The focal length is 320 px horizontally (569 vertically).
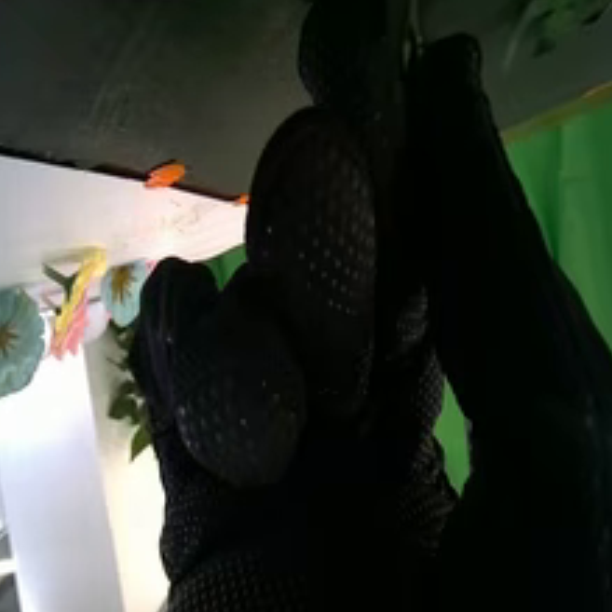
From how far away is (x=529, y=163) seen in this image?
107.7cm

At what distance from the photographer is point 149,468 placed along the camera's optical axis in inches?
118.45

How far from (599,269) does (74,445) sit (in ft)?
10.993

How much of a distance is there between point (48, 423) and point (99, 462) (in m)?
0.464

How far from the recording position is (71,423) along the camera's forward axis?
259.0 centimetres

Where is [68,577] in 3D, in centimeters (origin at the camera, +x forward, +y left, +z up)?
(267.0, 199.8, -128.4)

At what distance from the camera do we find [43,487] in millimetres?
2651

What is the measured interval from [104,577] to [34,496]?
706mm

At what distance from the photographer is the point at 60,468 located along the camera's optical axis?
2.624m

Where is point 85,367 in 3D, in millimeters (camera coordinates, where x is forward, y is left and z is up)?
(2551, 1779, -279)

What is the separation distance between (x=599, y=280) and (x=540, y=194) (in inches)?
9.24

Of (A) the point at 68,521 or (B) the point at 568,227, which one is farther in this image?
(A) the point at 68,521

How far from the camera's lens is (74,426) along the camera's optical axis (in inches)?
101.93

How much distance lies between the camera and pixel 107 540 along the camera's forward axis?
2.614m

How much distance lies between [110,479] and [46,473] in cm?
53.0

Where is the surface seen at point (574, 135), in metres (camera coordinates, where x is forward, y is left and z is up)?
(1.021, -0.888, 0.318)

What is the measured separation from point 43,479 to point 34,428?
247mm

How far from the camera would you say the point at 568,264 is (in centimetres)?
106.8

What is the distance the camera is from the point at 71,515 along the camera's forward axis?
8.653ft
